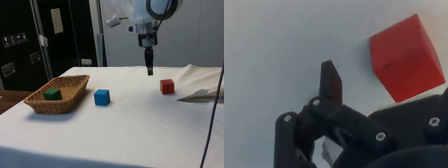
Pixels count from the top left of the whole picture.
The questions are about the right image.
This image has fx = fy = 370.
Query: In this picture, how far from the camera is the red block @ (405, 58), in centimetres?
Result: 31.1
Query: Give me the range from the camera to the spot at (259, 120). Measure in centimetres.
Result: 43.0
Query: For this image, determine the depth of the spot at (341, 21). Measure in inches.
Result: 13.6
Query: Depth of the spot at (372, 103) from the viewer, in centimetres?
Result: 41.2
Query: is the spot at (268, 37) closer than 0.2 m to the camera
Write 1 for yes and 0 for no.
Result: 0
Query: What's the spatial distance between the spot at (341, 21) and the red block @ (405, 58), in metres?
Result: 0.072
